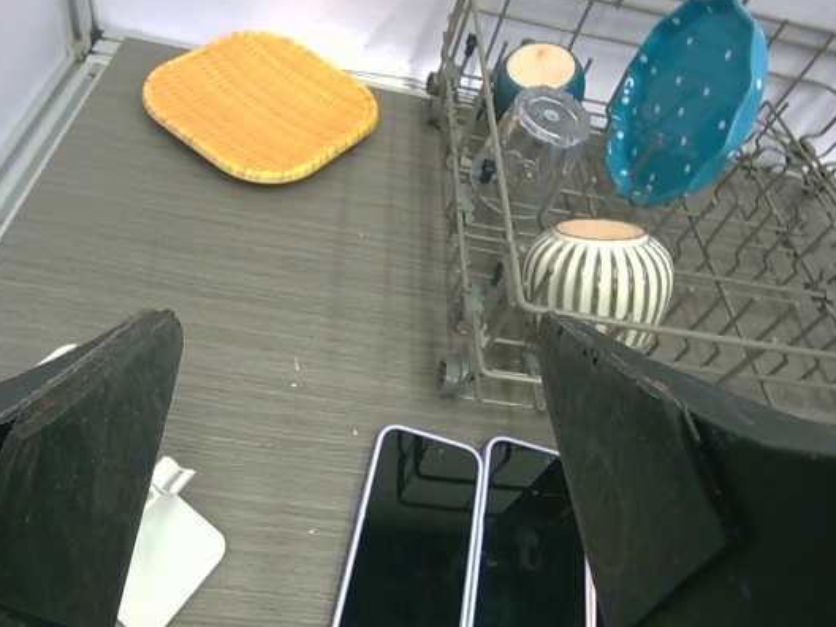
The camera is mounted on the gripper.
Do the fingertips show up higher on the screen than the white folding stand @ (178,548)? yes
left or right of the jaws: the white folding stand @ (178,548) left
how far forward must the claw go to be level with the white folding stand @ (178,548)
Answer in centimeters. roughly 1.5cm
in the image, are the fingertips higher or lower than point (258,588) higher
